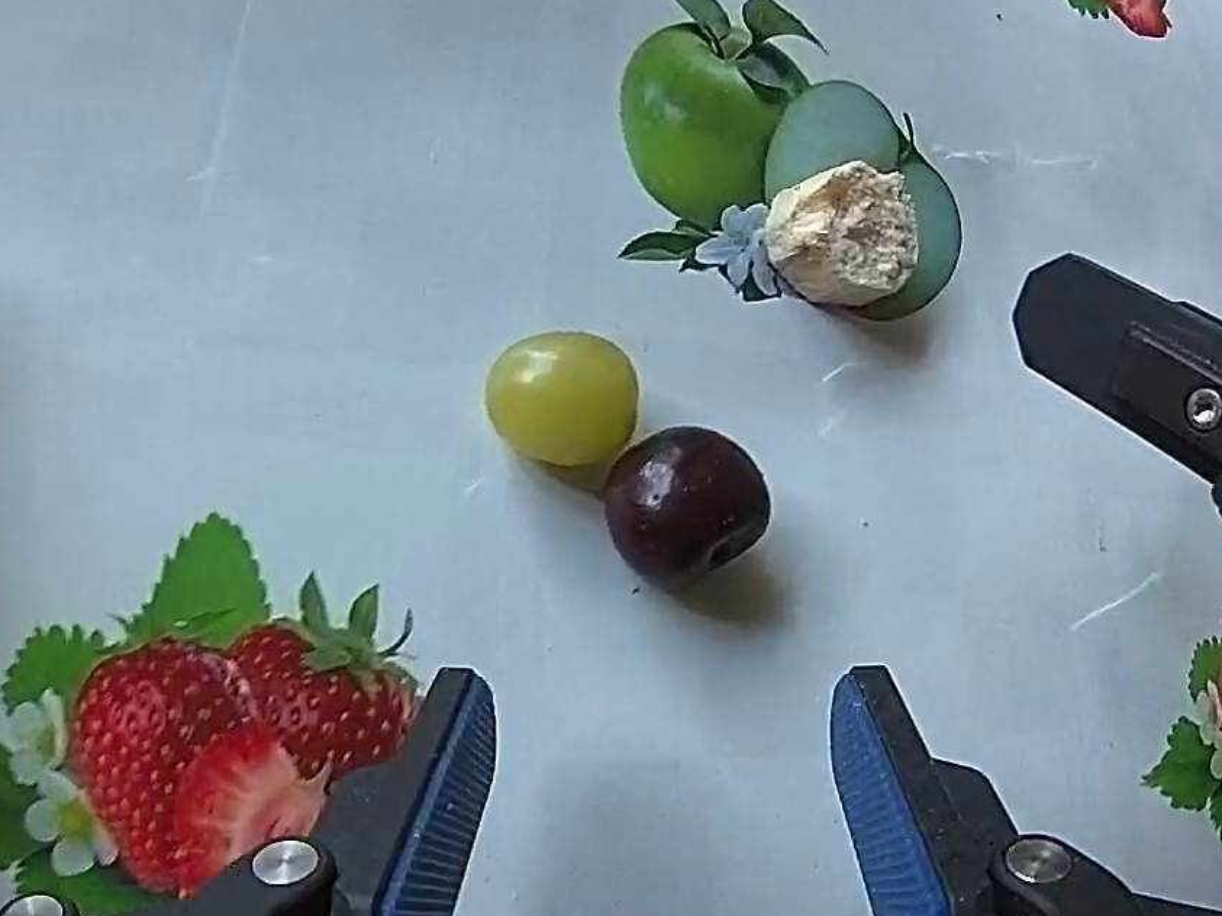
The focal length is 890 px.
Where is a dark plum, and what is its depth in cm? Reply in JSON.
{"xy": [687, 506], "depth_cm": 14.7}
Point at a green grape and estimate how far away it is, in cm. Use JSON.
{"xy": [561, 397], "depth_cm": 14.8}
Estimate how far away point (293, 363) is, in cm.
14.9
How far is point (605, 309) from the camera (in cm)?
17.3
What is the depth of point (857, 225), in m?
0.178
